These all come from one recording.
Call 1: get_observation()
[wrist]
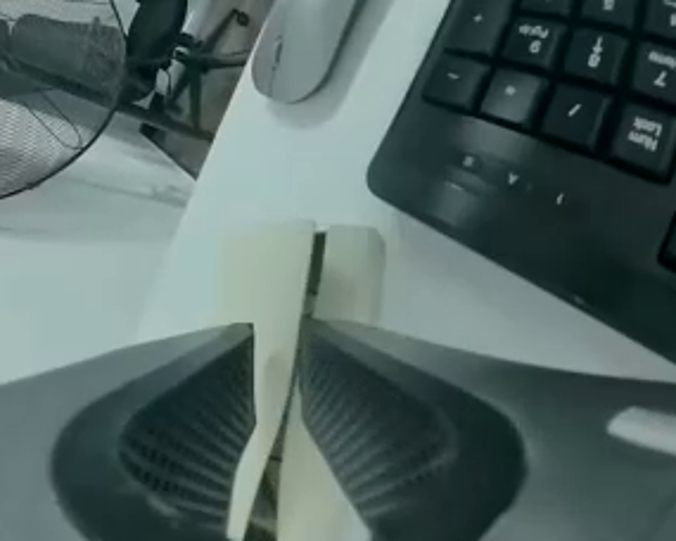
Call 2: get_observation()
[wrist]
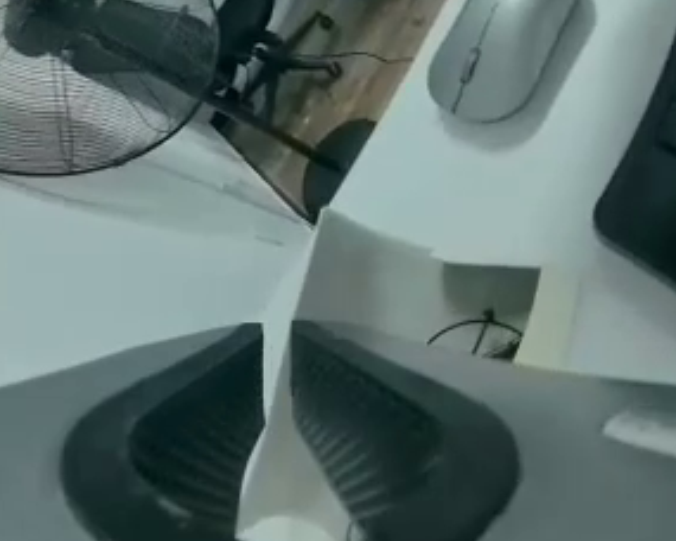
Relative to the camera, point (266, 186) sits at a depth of one hundred thirty-one centimetres.
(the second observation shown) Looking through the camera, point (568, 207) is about fourteen centimetres away.
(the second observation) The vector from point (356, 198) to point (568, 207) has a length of eleven centimetres.
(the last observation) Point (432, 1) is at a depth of one hundred seven centimetres.
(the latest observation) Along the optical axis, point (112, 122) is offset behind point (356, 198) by thirty-one centimetres.
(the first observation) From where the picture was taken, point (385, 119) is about fourteen centimetres away.
